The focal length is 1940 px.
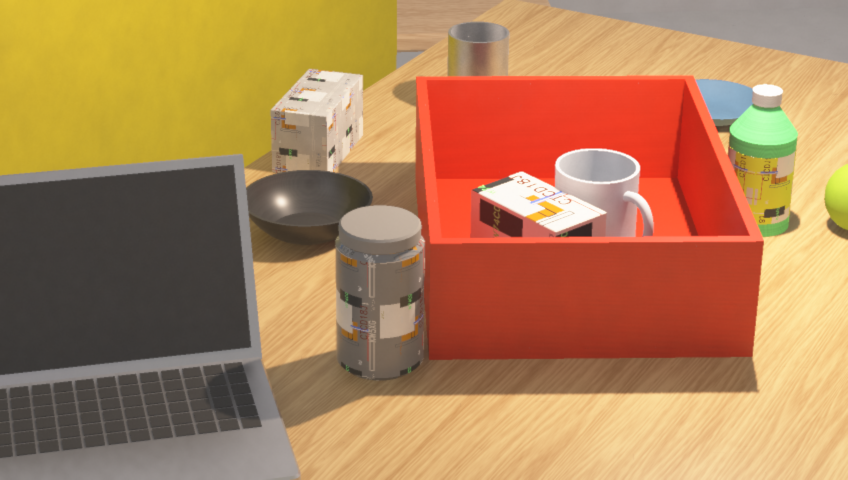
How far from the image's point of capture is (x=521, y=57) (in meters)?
2.473

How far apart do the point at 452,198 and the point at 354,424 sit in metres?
0.462

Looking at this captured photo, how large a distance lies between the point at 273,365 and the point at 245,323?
48 mm

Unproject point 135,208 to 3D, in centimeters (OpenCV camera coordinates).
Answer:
(-25.8, -2.8, 173.5)

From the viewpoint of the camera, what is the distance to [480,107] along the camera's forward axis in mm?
2096

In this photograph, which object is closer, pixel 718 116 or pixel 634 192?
pixel 634 192

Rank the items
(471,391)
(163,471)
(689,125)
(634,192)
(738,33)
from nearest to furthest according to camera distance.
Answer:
(163,471)
(471,391)
(634,192)
(689,125)
(738,33)

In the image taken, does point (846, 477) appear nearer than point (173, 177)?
Yes

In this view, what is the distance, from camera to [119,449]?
162.2cm

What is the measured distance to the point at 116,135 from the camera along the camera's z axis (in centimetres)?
224.5

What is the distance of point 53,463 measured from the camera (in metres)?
1.603

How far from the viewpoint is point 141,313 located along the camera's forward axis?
68.42 inches

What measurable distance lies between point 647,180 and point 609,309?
0.397 meters

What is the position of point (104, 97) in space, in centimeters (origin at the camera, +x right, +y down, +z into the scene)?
(-36.4, -16.2, 220.7)

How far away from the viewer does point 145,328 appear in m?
1.739

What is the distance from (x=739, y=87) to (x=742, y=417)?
728 millimetres

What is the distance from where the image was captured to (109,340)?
1.732 meters
